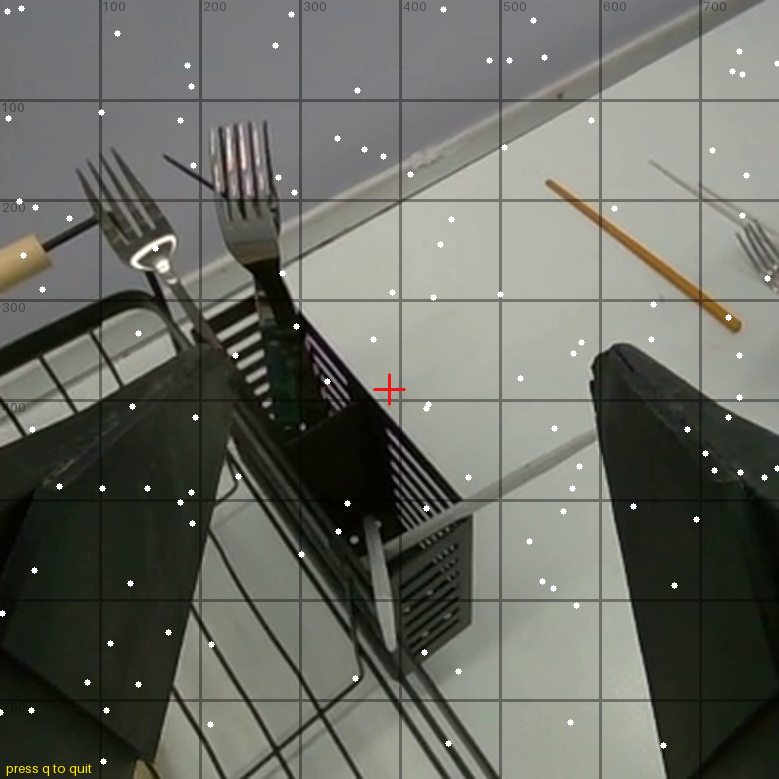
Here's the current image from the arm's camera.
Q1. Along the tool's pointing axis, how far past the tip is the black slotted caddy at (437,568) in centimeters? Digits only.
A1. 4.0

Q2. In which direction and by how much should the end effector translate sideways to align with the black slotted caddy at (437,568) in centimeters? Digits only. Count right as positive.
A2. +0.4

